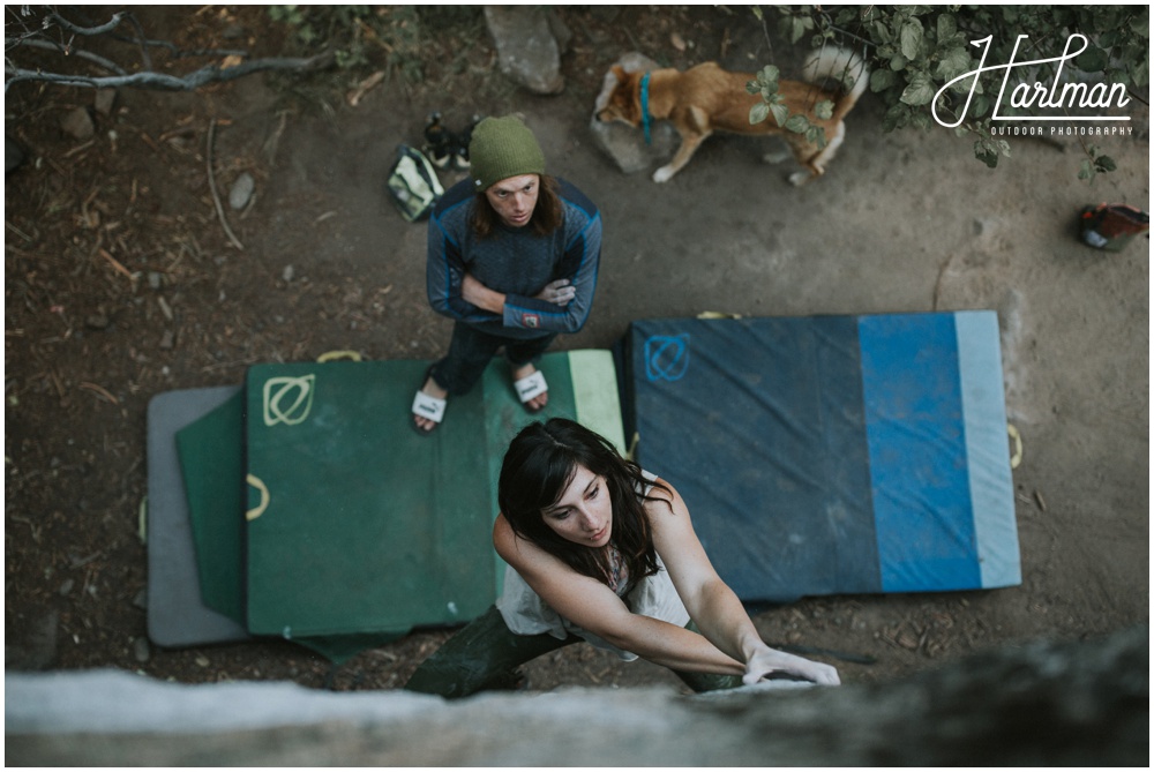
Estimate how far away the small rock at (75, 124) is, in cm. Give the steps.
Opposite edges: (78, 107), (78, 141)
Actual span: about 18.0 cm
Apparent span = 141 - 107 = 34 px
Focal length: about 770 px
Distance = focal length * actual span / apparent span = 770 * 18.0 / 34 = 407.6 cm
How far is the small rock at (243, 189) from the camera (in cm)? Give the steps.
Opposite edges: (248, 173), (234, 210)
Actual span: about 21.0 cm
Apparent span = sqrt((248 - 234)^2 + (210 - 173)^2) = 40 px
Distance = focal length * actual span / apparent span = 770 * 21.0 / 40 = 404.2 cm
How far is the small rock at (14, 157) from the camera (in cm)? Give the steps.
Opposite edges: (6, 133), (6, 176)
Actual span: about 21.7 cm
Apparent span = 176 - 133 = 43 px
Distance = focal length * actual span / apparent span = 770 * 21.7 / 43 = 388.6 cm
